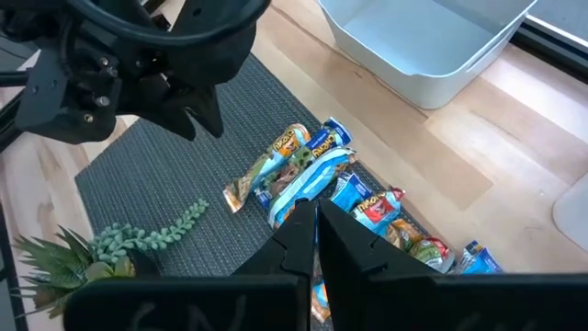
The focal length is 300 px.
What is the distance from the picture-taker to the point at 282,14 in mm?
467

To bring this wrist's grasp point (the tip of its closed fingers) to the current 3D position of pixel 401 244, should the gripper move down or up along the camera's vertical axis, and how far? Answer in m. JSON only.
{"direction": "down", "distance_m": 0.061}

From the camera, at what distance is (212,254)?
371mm

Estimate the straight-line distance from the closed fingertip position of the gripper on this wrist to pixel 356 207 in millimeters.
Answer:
214

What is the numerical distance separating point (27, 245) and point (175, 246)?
15.1cm

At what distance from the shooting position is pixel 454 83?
11.49 inches

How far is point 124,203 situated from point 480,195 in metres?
0.463

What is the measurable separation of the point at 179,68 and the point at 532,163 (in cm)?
33.5

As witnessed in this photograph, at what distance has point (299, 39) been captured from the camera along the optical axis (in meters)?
0.440

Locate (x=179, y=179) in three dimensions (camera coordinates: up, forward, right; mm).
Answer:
(-25, 424, -160)

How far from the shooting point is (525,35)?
32.0 cm

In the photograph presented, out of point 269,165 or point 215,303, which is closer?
point 215,303

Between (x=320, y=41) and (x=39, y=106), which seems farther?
(x=320, y=41)

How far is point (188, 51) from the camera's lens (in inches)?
6.91

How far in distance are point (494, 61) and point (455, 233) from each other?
20.4cm

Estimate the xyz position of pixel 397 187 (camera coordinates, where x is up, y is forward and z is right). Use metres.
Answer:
(-0.027, 0.329, 0.116)

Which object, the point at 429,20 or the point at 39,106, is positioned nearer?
the point at 39,106

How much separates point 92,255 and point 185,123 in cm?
19.7

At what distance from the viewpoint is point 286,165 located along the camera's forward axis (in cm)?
36.1

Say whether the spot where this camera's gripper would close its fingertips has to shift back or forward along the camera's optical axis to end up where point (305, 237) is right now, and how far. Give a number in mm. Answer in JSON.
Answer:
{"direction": "back", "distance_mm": 35}

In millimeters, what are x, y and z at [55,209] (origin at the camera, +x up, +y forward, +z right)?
(-77, 486, -389)

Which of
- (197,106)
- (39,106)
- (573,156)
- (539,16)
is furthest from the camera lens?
(539,16)

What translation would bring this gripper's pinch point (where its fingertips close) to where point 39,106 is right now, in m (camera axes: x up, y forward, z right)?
(0.050, 0.055, -0.150)

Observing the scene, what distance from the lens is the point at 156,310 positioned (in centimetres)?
3.3

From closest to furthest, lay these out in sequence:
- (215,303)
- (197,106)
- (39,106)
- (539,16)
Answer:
(215,303)
(39,106)
(197,106)
(539,16)

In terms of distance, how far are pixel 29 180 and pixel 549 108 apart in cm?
77.8

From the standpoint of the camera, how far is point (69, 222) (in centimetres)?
46.7
